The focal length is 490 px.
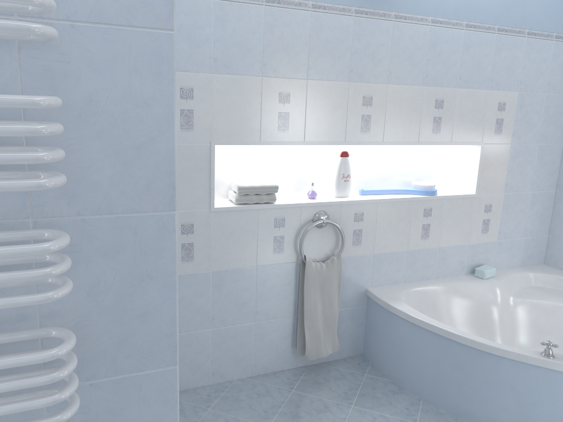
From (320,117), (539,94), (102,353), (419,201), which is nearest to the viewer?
(102,353)

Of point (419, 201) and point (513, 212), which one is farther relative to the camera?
point (513, 212)

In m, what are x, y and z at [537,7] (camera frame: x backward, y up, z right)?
(-3.06, 1.27, 1.60)

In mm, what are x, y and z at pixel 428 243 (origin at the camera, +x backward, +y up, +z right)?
(-3116, -209, 936)

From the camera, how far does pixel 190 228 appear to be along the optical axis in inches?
97.1

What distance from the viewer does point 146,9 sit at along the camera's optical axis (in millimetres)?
850

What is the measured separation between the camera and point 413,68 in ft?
9.14

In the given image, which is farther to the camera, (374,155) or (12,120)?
(374,155)

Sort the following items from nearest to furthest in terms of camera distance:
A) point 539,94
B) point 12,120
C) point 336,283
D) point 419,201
point 12,120 < point 336,283 < point 419,201 < point 539,94

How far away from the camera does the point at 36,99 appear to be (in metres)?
0.70

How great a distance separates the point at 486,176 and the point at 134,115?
282 centimetres

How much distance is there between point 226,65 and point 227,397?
171cm

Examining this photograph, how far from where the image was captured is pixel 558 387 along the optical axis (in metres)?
2.23

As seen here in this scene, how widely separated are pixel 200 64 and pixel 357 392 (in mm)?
1914

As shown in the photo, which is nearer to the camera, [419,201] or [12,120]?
[12,120]

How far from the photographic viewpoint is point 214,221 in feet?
8.22

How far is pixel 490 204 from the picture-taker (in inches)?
128

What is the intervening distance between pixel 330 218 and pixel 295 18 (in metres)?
1.09

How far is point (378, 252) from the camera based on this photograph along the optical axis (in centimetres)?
297

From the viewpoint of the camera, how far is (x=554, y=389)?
2238mm

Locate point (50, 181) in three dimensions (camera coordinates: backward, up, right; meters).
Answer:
(-0.73, 0.05, -0.35)

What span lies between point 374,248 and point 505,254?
112 cm

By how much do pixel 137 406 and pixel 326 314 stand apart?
1924 mm
